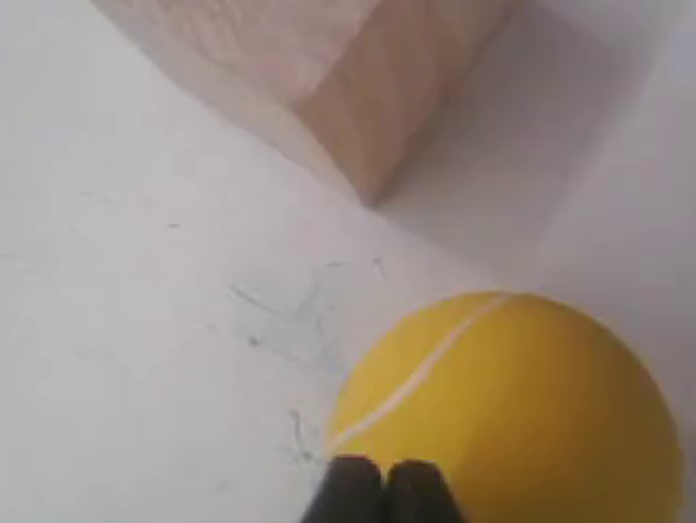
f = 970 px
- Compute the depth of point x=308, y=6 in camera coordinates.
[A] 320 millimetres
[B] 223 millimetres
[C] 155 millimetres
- [C] 155 millimetres
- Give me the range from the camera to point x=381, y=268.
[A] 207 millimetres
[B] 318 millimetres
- [A] 207 millimetres
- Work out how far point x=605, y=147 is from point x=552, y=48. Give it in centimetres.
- 2.5 centimetres.
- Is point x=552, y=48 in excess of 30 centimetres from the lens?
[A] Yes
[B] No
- [B] No
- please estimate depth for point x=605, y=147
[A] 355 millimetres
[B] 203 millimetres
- [B] 203 millimetres
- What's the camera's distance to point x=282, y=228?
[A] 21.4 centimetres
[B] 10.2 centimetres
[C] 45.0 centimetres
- [A] 21.4 centimetres
